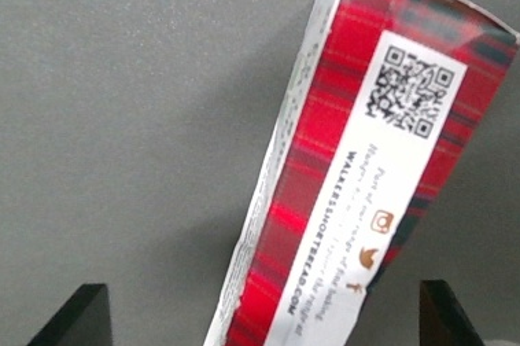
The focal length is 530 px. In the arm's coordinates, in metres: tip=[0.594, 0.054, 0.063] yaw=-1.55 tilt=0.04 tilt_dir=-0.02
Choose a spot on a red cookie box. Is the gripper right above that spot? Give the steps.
Red cookie box: pixel (357, 218)
Spot straight below the gripper: (260, 286)
Gap right in the image ≈ 0.024 m
Gap up in the image ≈ 0.038 m
Image right, in the arm's axes = (cos(yaw), sin(yaw)) = (cos(-1.55), sin(-1.55)) = (0.021, -1.000)
Image up, in the arm's axes = (-sin(yaw), cos(yaw)) = (1.000, 0.021)
Move = gap right × image right + gap up × image up = 0.024 × (0.021, -1.000) + 0.038 × (1.000, 0.021) = (0.039, -0.023) m
New position = tip + move = (0.594, 0.054) + (0.039, -0.023) = (0.633, 0.031) m
Length of the move = √(0.039² + (-0.023)²) = 0.045 m
Lined up (within 0.02 m)? 0.045 ≥ 0.02, so no
